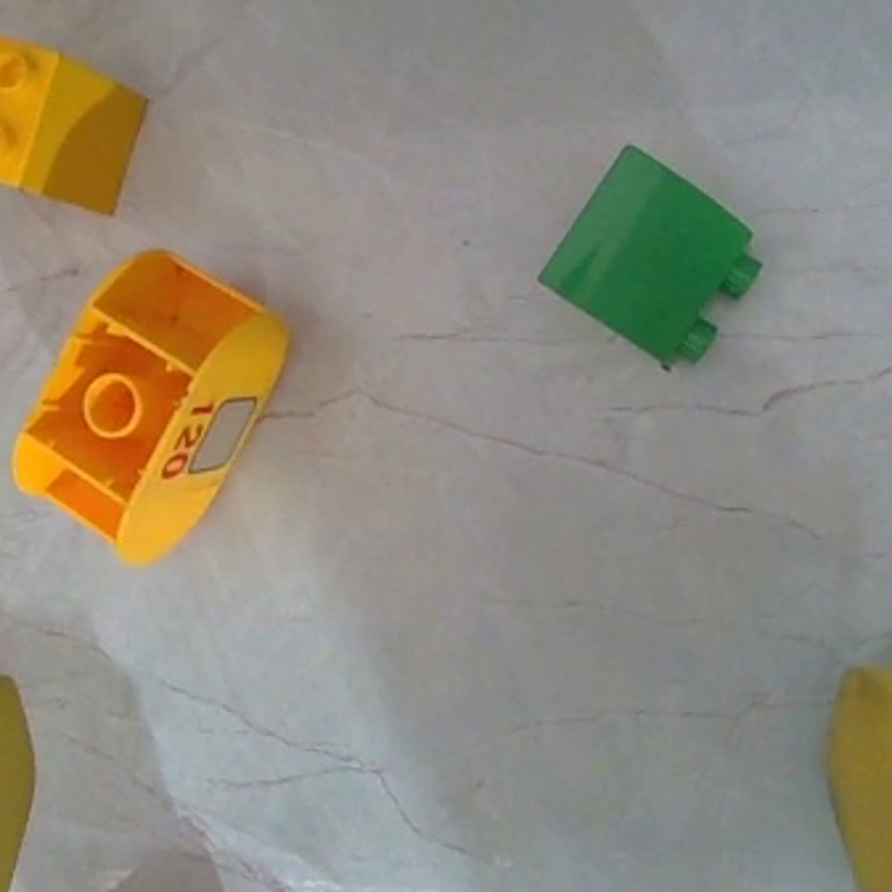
Toward the rounded yellow brick at (146, 403), the loose green brick at (644, 258) must move in the image in this vertical direction: down.
In the photo, the rounded yellow brick at (146, 403) appears, relative to the loose green brick at (644, 258), more to the left.
